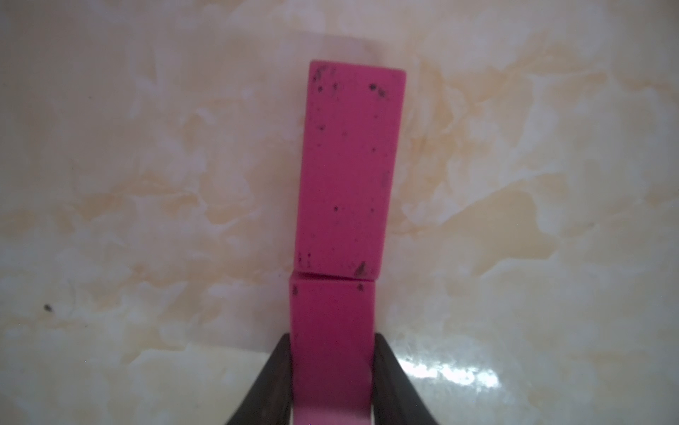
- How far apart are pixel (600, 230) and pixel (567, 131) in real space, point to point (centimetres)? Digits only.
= 3.6
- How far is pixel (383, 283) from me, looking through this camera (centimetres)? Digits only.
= 9.1
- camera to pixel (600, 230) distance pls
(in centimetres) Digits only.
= 8.6
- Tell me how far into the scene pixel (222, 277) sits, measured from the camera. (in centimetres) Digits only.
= 9.3
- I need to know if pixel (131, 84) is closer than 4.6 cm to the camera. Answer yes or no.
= no
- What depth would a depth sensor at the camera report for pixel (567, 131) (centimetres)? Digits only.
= 8.2
